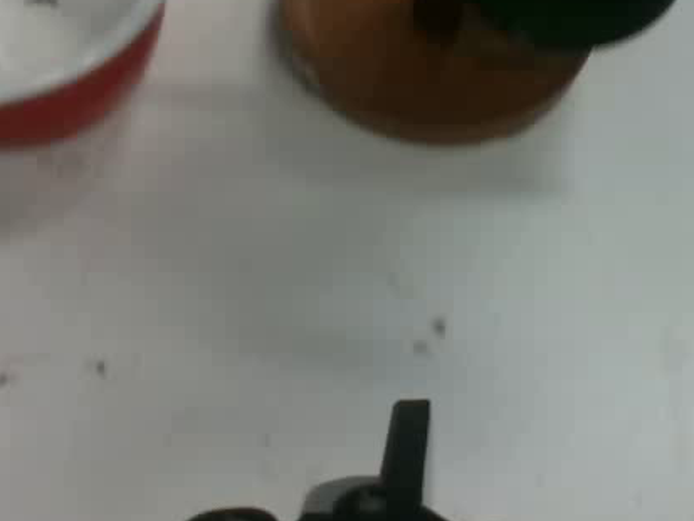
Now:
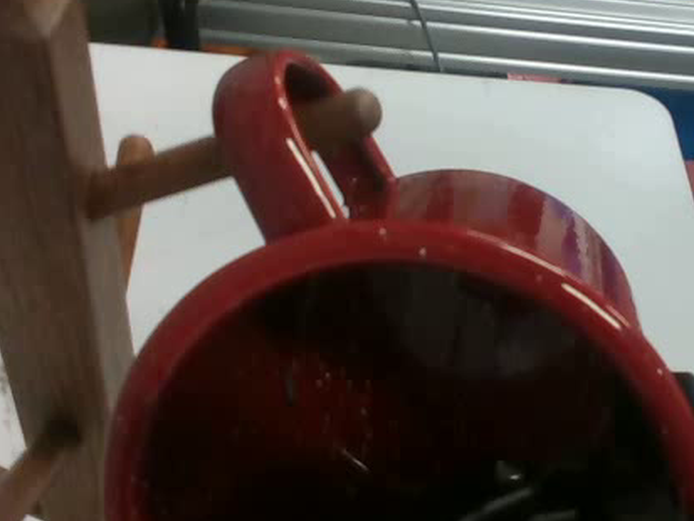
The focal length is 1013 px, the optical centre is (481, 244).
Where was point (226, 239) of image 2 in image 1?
out of view
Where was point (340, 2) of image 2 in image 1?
out of view
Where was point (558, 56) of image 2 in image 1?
out of view
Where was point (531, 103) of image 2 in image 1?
out of view
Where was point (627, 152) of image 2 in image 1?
out of view
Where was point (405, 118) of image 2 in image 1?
out of view
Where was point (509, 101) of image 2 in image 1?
out of view
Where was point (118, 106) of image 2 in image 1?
out of view
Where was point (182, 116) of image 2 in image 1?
out of view
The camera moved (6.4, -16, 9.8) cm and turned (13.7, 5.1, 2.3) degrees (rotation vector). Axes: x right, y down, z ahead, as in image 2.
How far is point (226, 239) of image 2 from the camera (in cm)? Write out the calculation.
Same point in image 1: out of view, so can't triangulate
Depth ≈ 59.1 cm
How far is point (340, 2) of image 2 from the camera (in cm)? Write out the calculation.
Same point in image 1: out of view, so can't triangulate
Depth ≈ 86.5 cm
